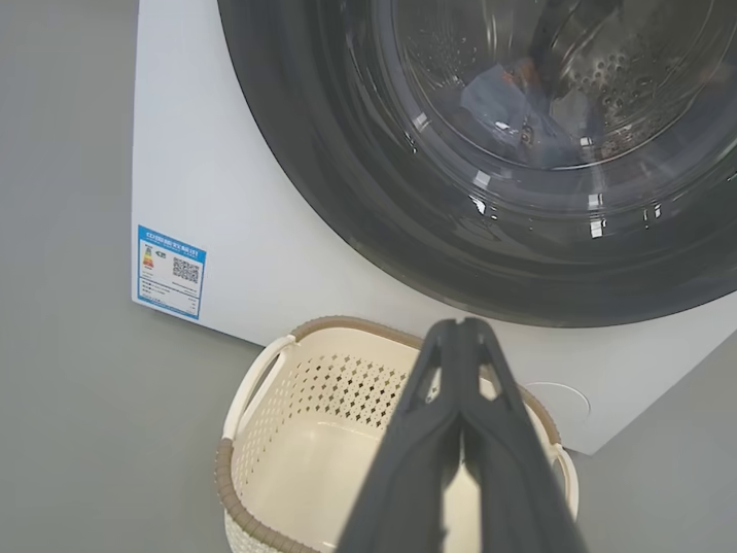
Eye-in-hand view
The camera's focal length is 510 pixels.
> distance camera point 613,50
35.1 centimeters
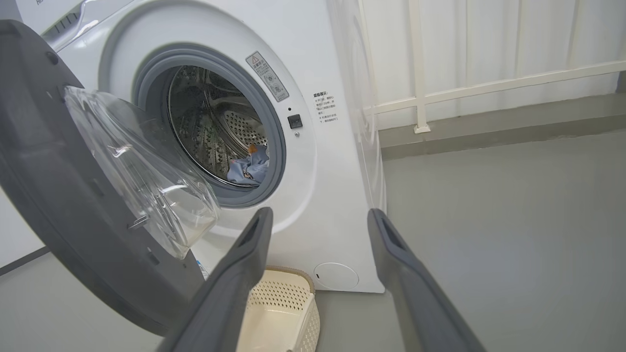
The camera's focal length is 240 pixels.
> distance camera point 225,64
36.9 centimeters
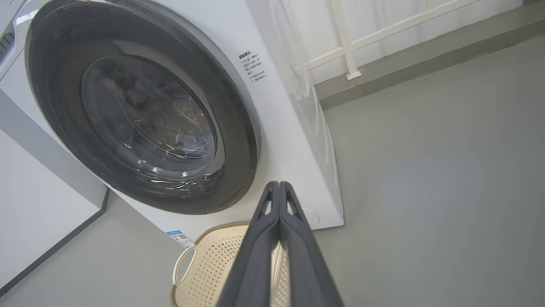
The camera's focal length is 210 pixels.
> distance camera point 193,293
51.3 centimeters
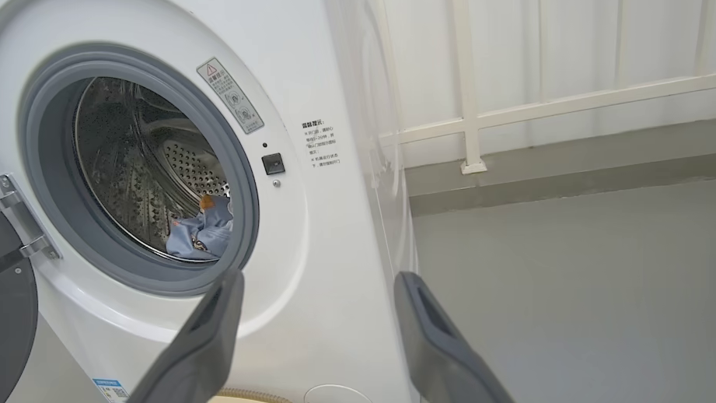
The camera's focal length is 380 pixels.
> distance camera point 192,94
36.8 centimeters
